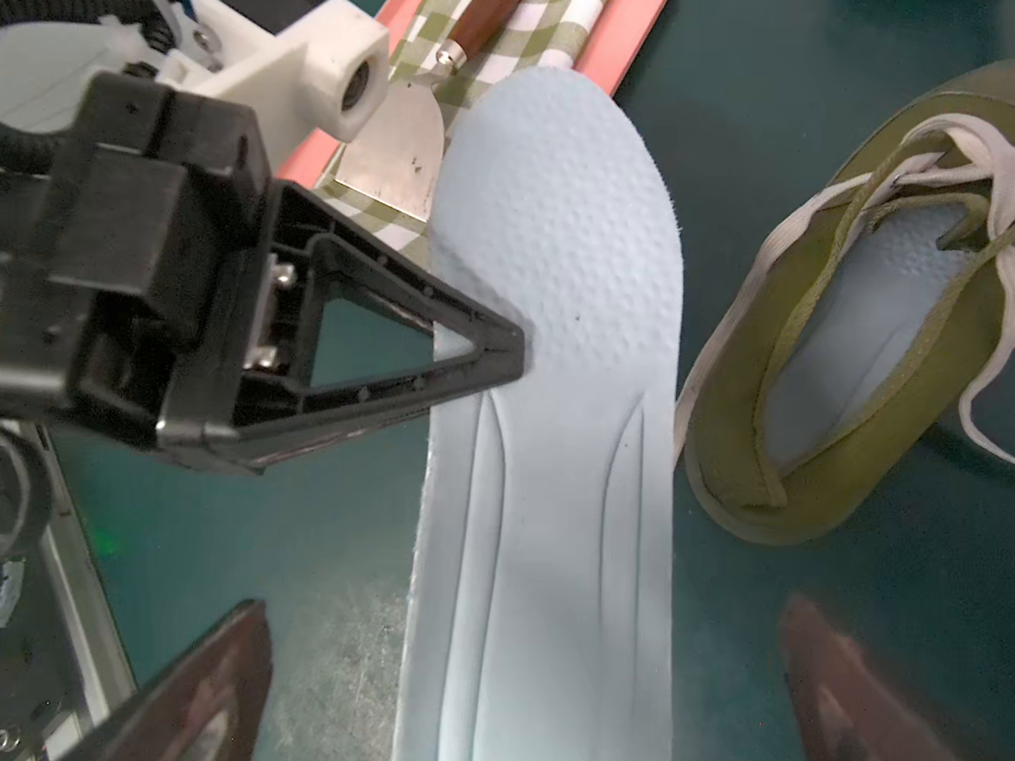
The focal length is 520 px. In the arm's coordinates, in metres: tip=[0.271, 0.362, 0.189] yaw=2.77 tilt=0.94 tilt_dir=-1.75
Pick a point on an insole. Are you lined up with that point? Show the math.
Insole: at (566, 261)
Going straight down, the gripper lands at: (550, 628)
Gap right in the picture ≈ 0.011 m
Gap up in the picture ≈ 0.089 m
Picture right, in the arm's axes = (cos(yaw), sin(yaw)) = (cos(2.77), sin(2.77)) = (-0.932, 0.363)
Picture up, in the arm's axes = (-sin(yaw), cos(yaw)) = (-0.363, -0.932)
Move = gap right * picture right + gap up * picture up = 0.011 * (-0.932, 0.363) + 0.089 * (-0.363, -0.932) = (-0.043, -0.079) m
New position = tip + move = (0.271, 0.362) + (-0.043, -0.079) = (0.228, 0.283) m
Length of the move = sqrt((-0.043)^2 + (-0.079)^2) = 0.090 m
Lined up (within 0.02 m)? 0.090 >= 0.02, so no
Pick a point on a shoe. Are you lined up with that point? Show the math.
Shoe: at (872, 326)
Going straight down, the gripper lands at: (550, 628)
Gap right in the picture ≈ 0.136 m
Gap up in the picture ≈ 0.115 m
Picture right, in the arm's axes = (cos(yaw), sin(yaw)) = (cos(2.77), sin(2.77)) = (-0.932, 0.363)
Picture up, in the arm's axes = (-sin(yaw), cos(yaw)) = (-0.363, -0.932)
Move = gap right * picture right + gap up * picture up = 0.136 * (-0.932, 0.363) + 0.115 * (-0.363, -0.932) = (-0.168, -0.058) m
New position = tip + move = (0.271, 0.362) + (-0.168, -0.058) = (0.103, 0.304) m
Length of the move = sqrt((-0.168)^2 + (-0.058)^2) = 0.178 m
Lined up (within 0.02 m)? 0.178 >= 0.02, so no
